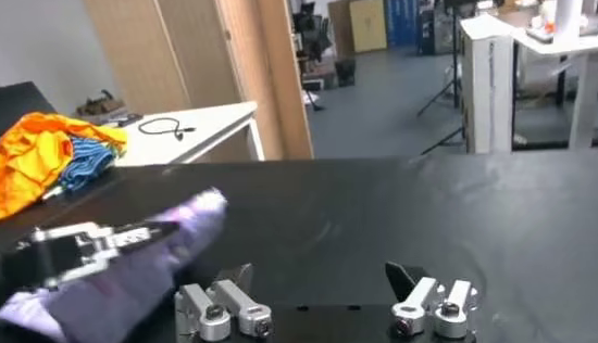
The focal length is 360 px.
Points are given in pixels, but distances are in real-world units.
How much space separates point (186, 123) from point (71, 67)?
3.097 m

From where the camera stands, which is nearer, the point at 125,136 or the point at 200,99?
the point at 125,136

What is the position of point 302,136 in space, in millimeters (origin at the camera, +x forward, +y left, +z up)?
(2350, -25, 227)

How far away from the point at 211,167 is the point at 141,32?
73.30 inches

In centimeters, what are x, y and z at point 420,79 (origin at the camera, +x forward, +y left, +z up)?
(446.5, -149.9, 113.1)

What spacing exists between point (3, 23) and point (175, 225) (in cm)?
399.4

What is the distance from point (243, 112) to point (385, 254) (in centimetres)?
100.6

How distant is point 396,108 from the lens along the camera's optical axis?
3.596 m

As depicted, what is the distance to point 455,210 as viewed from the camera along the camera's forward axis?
45.9 centimetres

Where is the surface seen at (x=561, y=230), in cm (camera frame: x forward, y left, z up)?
(38.1, -28.5, -6.4)

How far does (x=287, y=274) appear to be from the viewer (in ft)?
1.354

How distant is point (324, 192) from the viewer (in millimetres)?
579

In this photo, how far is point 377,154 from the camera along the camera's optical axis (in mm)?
2642

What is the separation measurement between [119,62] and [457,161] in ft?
7.898

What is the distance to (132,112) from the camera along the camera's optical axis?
253.3 centimetres

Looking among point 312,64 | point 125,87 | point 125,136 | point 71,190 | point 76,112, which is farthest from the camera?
point 312,64

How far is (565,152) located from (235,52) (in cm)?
181.9

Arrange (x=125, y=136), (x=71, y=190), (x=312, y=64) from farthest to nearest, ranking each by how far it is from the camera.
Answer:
(x=312, y=64) > (x=125, y=136) > (x=71, y=190)

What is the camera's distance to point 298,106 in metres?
2.259

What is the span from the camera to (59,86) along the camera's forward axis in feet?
11.531

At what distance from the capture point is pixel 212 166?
31.60 inches

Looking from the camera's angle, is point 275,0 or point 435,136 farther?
point 435,136

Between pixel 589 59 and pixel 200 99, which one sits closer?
pixel 589 59
